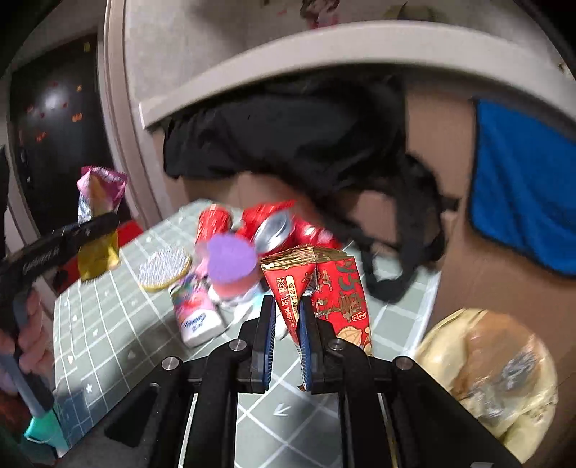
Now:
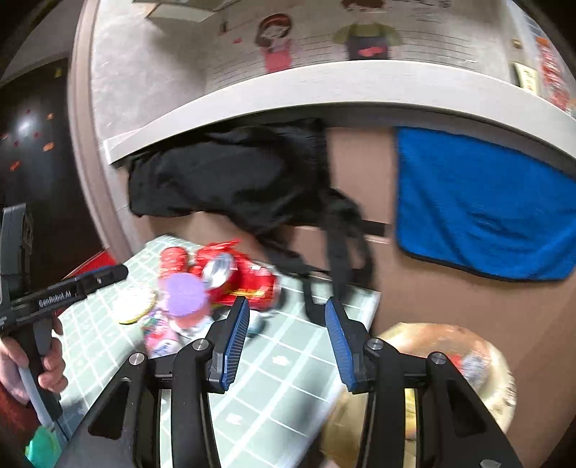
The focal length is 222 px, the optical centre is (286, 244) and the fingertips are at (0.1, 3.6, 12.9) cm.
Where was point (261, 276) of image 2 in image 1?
[320, 244]
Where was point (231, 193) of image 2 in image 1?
[292, 149]
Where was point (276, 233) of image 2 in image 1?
[337, 199]
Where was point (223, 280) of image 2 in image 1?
[276, 244]
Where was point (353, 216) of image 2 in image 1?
[427, 186]
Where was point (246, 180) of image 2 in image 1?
[312, 135]
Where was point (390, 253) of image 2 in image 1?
[459, 231]
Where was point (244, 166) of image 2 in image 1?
[310, 120]
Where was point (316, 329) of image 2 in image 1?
[380, 307]
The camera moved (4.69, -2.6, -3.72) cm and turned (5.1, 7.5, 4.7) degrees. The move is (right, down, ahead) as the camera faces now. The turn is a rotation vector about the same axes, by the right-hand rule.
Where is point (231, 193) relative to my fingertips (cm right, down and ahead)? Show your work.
Same point in image 1: (292, 149)
Lens distortion: too large to triangulate
Depth by eye: about 34.0 cm
Right of the camera: about -8.8 cm
Down from the camera: about -8.0 cm
Offset = (right, down, depth) - fingertips = (-8.8, -8.0, 34.0) - (0.1, 3.6, 12.9) = (-8.9, -11.6, 21.1) cm
Is that point where the fingertips would close? no
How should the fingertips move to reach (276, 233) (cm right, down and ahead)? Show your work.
Same point in image 1: (337, 199)
Lens distortion: small
With the camera's turn undone = (337, 199) rotated by (-5.1, -7.5, -4.7) degrees = (304, 217)
Parallax in x = 304 - 276 = 28 px
Pixels from centre = 304 - 286 = 18 px
Depth = (focal length * move right - pixels from centre * move ahead) / parallax = (222 * 4.69 - 18 * (-3.72)) / 28 = (1041.18 - (-66.96)) / 28 = 1108.14 / 28 = 39.6 cm
Right of the camera = (x - centre x) * depth / focal length = (276 - 286) * 39.6 / 222 = -1.8 cm
Down from the camera = (y - centre y) * depth / focal length = (233 - 244) * 39.6 / 222 = -2.0 cm
Offset = (right, down, depth) - fingertips = (-1.8, -2.0, 39.6) - (0.1, 3.6, 12.9) = (-1.9, -5.6, 26.7) cm
Is that point where the fingertips would close? no
